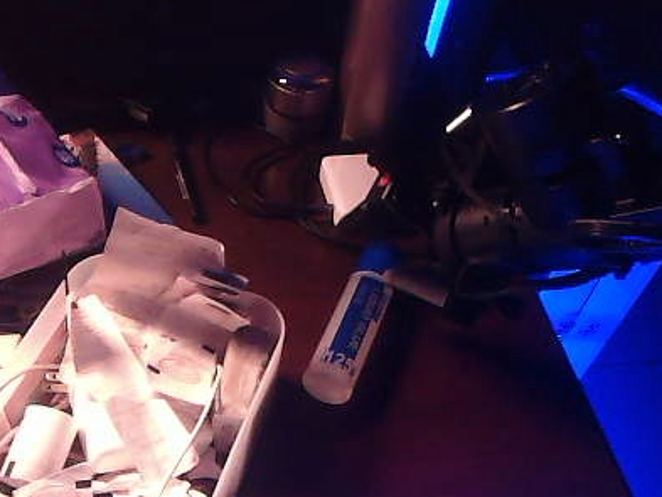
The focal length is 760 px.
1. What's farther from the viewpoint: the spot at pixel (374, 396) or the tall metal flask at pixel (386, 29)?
The tall metal flask at pixel (386, 29).
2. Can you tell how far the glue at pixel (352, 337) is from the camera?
Approx. 59.4cm.
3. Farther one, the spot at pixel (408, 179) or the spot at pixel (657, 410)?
The spot at pixel (657, 410).
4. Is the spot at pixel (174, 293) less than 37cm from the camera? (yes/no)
No.
